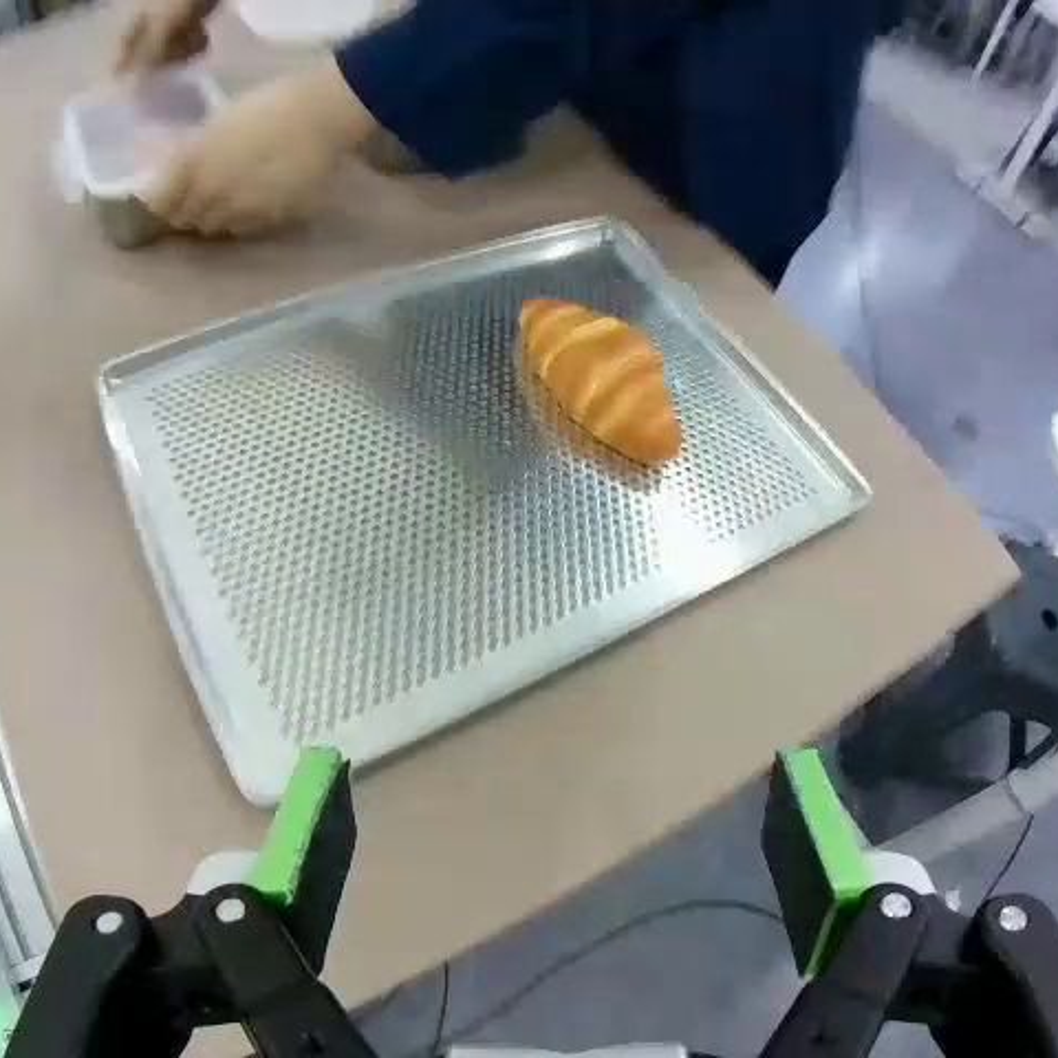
Toward the croissant-shaped bread, the perforated metal tray at pixel (389, 538) must move in the image in this vertical direction: up.
Left/right direction to push the croissant-shaped bread to the perforated metal tray at pixel (389, 538): left.
